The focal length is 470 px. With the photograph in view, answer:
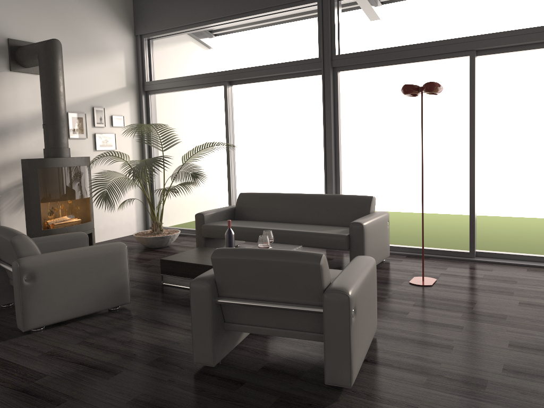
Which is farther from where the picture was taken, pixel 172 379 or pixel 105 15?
pixel 105 15

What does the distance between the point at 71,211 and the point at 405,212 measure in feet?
18.8

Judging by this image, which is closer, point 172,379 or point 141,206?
point 172,379

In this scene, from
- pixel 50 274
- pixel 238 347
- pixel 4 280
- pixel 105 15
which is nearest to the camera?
pixel 238 347

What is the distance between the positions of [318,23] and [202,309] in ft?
13.7

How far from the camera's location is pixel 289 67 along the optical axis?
5981 mm

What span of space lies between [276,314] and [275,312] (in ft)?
0.05

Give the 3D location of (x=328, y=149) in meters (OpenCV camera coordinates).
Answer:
(0.69, -0.45, 5.79)

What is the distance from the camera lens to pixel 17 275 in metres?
3.29

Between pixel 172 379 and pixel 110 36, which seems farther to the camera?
pixel 110 36

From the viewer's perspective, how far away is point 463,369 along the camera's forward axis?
2635 mm

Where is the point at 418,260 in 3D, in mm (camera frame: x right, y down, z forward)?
(1597, 813, 5117)

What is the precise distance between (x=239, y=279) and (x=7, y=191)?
427cm

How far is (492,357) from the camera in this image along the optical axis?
2775 millimetres

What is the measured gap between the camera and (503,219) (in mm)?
7585

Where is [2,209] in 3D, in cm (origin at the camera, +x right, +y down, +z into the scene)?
(-320, 28, 560)

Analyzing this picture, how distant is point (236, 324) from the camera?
2771mm

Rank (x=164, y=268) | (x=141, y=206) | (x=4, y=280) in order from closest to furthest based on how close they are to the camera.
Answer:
1. (x=4, y=280)
2. (x=164, y=268)
3. (x=141, y=206)

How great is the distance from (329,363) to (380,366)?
1.46 ft

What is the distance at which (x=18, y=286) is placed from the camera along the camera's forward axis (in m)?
3.30

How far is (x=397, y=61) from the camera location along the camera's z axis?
5.32m

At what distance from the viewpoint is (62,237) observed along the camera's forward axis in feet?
14.0

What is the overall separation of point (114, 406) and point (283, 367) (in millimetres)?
932
